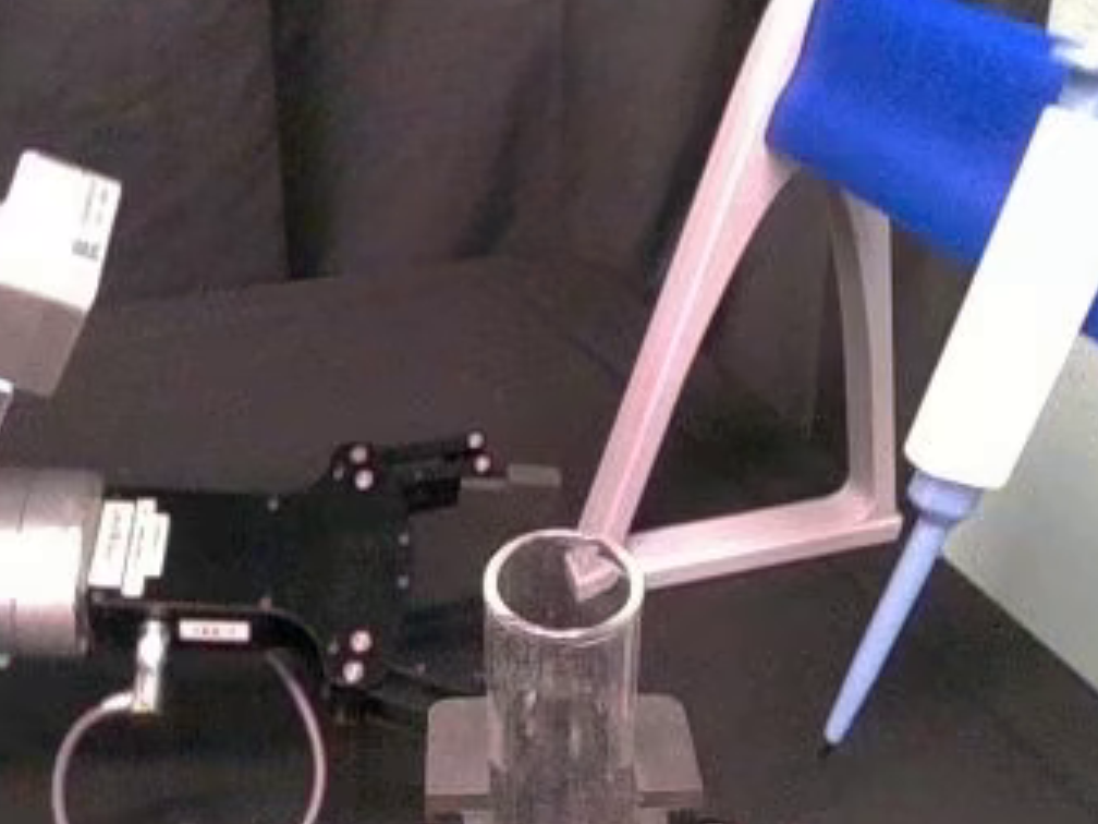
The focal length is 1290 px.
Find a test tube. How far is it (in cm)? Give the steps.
Location: (560, 590)
Edges: (491, 765), (632, 765)
Size in pixels = 632 - 491 = 141 px
Physical size: about 1.5 cm
Distance = focal length * physical size / size in pixels = 1290 * 1.5 / 141 = 13.7 cm
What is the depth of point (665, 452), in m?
0.67
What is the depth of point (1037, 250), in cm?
32.8
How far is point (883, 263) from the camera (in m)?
0.53
